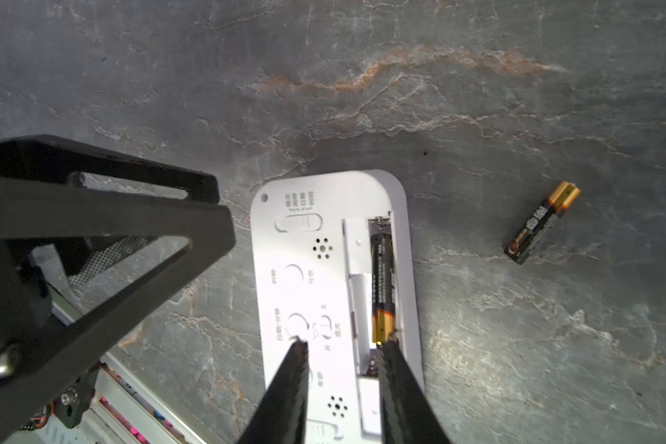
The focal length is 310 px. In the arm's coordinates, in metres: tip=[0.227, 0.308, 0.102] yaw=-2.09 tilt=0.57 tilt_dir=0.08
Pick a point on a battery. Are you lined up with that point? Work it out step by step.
Battery: at (563, 196)
Where the gripper would land: (371, 316)
Gap right in the picture ≈ 0.080 m
Gap up in the picture ≈ 0.048 m
Picture right, in the arm's axes = (cos(yaw), sin(yaw)) = (cos(-2.09), sin(-2.09)) = (-0.496, -0.868)
Picture up, in the arm's axes = (-sin(yaw), cos(yaw)) = (0.868, -0.496)
Move = gap right · picture right + gap up · picture up = 0.080 · (-0.496, -0.868) + 0.048 · (0.868, -0.496) = (0.002, -0.093) m
Goal = tip + move = (0.227, 0.308) + (0.002, -0.093) = (0.229, 0.215) m
Length of the move = √(0.002² + (-0.093)²) = 0.093 m
Lined up (within 0.02 m)? 0.093 ≥ 0.02, so no
